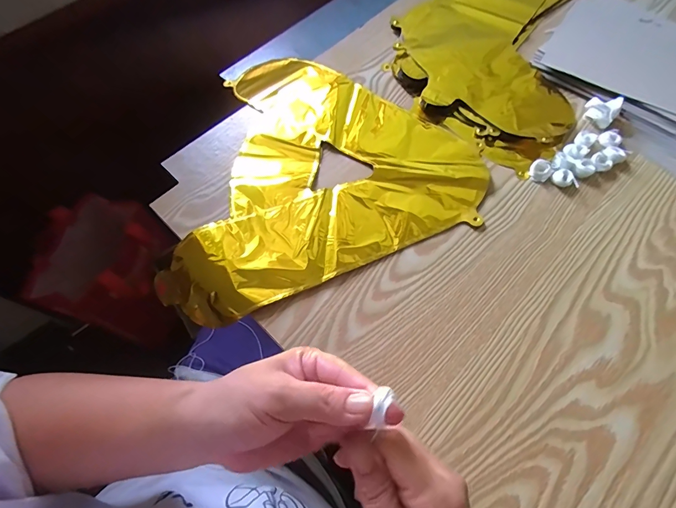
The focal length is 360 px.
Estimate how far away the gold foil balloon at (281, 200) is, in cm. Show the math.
Edge pixels: (155, 290), (484, 162)
Actual size: about 42.9 cm
Size in pixels = sqrt((484 - 155)^2 + (290 - 162)^2) = 353 px
Distance = focal length * actual size / size in pixels = 360 * 42.9 / 353 = 43.8 cm
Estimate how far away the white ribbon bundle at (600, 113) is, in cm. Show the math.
Edge pixels: (583, 113), (619, 113)
Actual size: about 4.3 cm
Size in pixels = 619 - 583 = 36 px
Distance = focal length * actual size / size in pixels = 360 * 4.3 / 36 = 43.0 cm
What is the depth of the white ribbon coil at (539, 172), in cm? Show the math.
Edge pixels: (528, 171), (553, 171)
Actual size: about 2.8 cm
Size in pixels = 553 - 528 = 25 px
Distance = focal length * actual size / size in pixels = 360 * 2.8 / 25 = 40.3 cm
